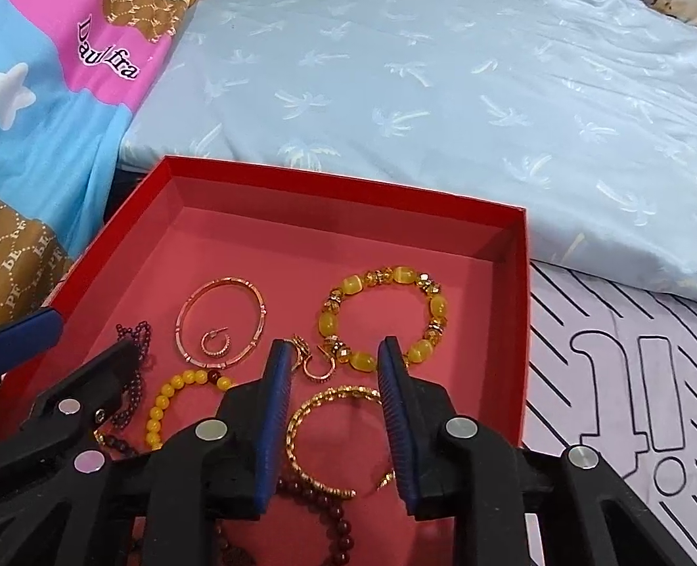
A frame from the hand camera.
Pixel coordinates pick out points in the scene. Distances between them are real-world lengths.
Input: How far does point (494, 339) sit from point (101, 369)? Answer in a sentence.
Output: Measured in 3D, the distance from point (101, 369) to point (494, 339) is 188 millimetres.
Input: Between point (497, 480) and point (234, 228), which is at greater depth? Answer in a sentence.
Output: In this photo, of point (497, 480) and point (234, 228), the more distant one is point (234, 228).
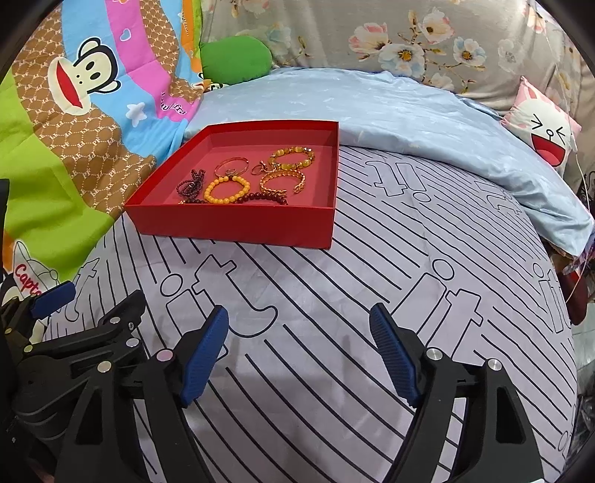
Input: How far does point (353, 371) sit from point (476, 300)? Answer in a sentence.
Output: Measured in 3D, the distance from point (476, 300) to point (353, 371) is 139 millimetres.
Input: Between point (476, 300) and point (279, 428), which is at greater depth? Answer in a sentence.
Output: In this photo, of point (476, 300) and point (279, 428), the more distant one is point (476, 300).
